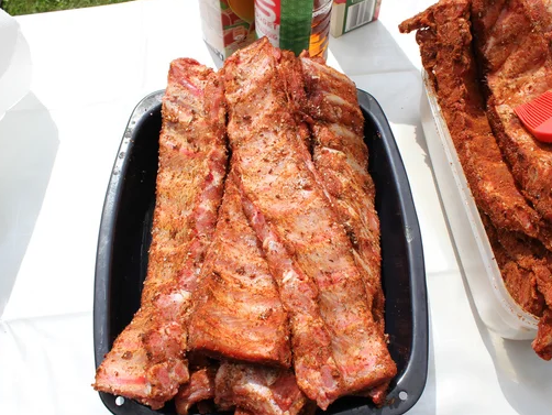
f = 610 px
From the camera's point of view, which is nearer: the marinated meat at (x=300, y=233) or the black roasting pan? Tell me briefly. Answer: The marinated meat is in front.
